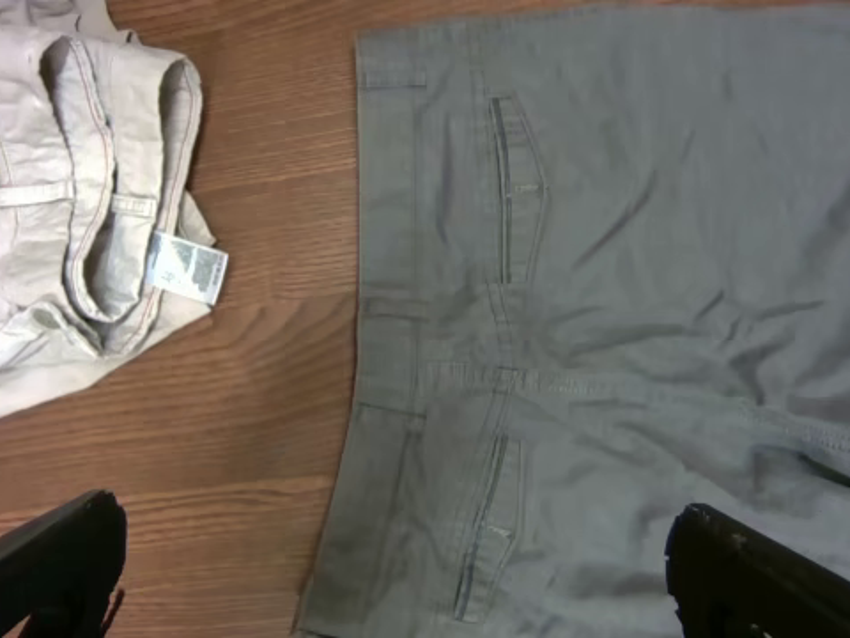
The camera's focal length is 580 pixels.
> Compared with the jaws, is the grey shorts @ (x=664, y=178) on the left or the right?
A. right
B. left
A.
> How far forward of the tool tip is the grey shorts @ (x=664, y=178), along the tool axis?
A. 0.035 m
B. 0.338 m
C. 0.159 m
D. 0.075 m
B.
